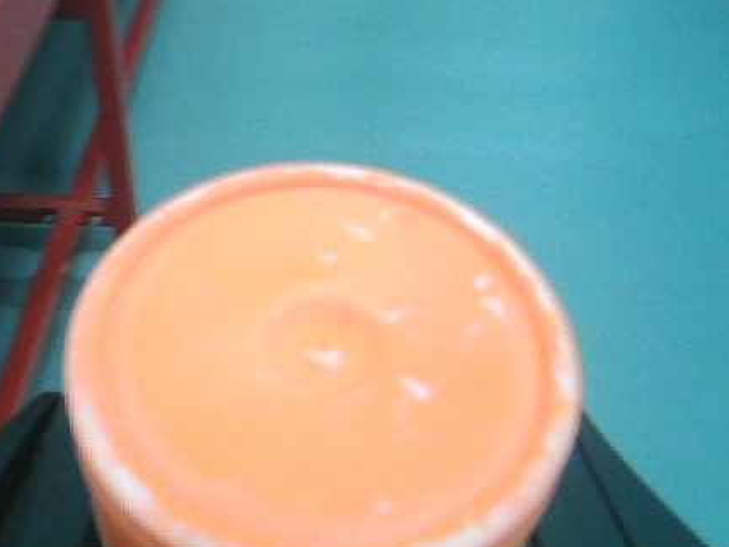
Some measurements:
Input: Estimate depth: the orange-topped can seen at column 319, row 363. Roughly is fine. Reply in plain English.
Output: The orange-topped can seen at column 319, row 363 sits about 0.1 m away.
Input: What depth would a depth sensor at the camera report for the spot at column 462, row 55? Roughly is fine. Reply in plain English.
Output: Approximately 2.1 m.
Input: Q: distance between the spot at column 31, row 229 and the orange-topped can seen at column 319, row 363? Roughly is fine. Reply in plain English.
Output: Straight line: 1.6 m.
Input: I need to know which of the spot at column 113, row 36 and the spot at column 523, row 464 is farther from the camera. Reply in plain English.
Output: The spot at column 113, row 36, it's more distant.
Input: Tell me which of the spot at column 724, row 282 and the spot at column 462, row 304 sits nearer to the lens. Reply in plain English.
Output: Should be the spot at column 462, row 304.
